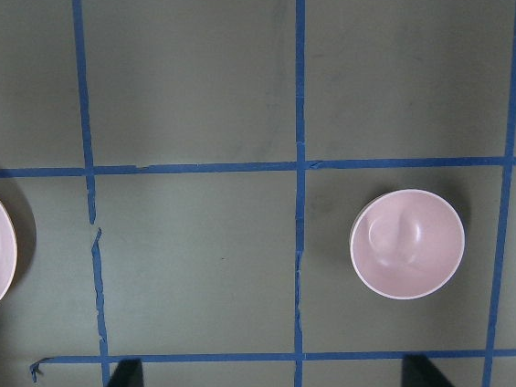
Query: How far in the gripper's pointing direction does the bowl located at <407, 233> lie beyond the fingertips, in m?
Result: Roughly 0.340 m.
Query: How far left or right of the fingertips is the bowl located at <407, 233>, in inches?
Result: Right: 7.2 in.
